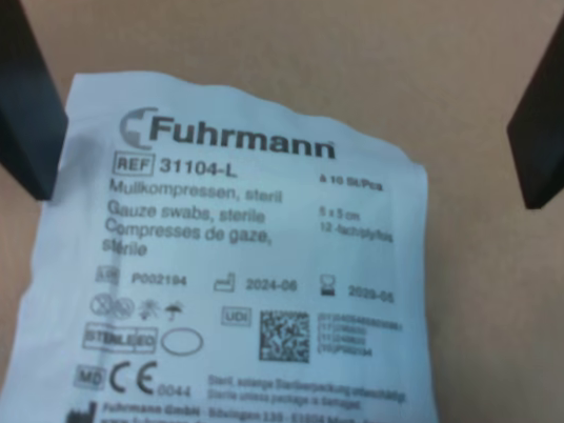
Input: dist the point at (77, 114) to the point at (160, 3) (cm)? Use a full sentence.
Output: The actual distance between the point at (77, 114) and the point at (160, 3) is close to 6.9 cm.
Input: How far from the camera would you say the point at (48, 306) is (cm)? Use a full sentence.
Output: The distance from the camera to the point at (48, 306) is 10.3 cm.
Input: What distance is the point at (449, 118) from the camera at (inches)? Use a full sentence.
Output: In this image, the depth of the point at (449, 118) is roughly 6.7 in.
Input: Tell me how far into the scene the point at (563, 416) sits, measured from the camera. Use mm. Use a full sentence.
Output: The distance from the camera to the point at (563, 416) is 136 mm.
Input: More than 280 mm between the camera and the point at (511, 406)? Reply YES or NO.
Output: NO
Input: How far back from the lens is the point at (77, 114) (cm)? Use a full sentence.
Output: The z-distance from the camera to the point at (77, 114) is 12.2 cm.
